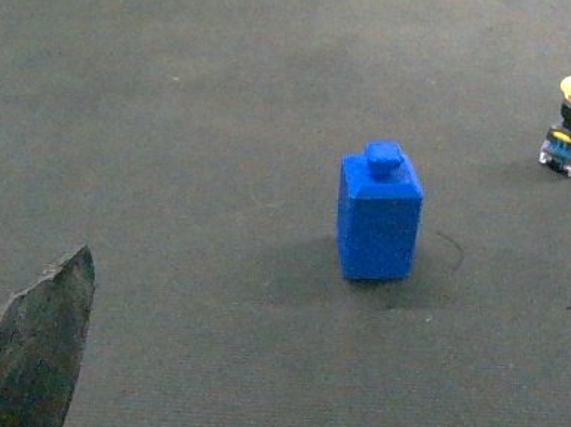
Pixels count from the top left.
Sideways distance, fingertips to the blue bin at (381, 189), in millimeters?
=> Right 49 millimeters
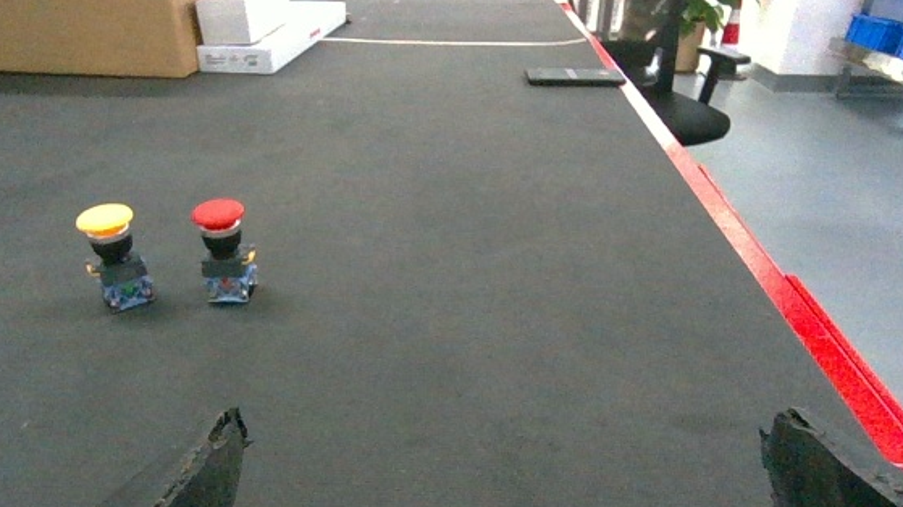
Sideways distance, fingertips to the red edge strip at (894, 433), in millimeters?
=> Right 271 millimeters
